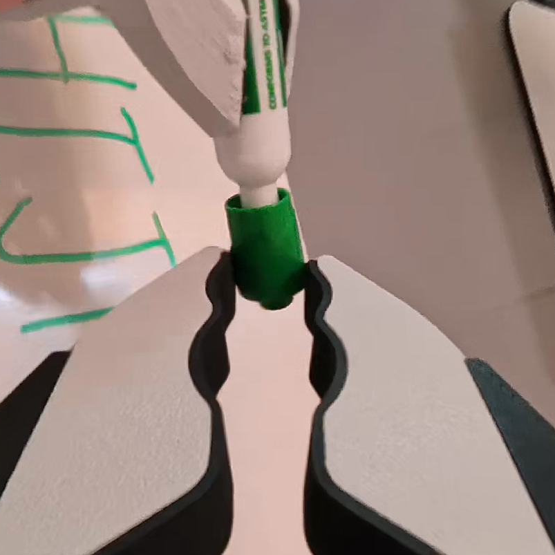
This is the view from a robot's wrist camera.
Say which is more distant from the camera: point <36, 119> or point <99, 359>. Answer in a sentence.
Out of point <36, 119> and point <99, 359>, the one further from the camera is point <36, 119>.
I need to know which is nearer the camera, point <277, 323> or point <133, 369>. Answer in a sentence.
Between point <277, 323> and point <133, 369>, the one more in the foreground is point <133, 369>.
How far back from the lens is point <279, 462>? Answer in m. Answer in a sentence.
Along the camera's viewing axis, point <279, 462> is 0.201 m out.
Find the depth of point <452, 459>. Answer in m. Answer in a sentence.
In camera coordinates, point <452, 459> has a depth of 0.076 m.
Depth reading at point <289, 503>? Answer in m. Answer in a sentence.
Seen from the camera, point <289, 503> lies at a depth of 0.199 m.
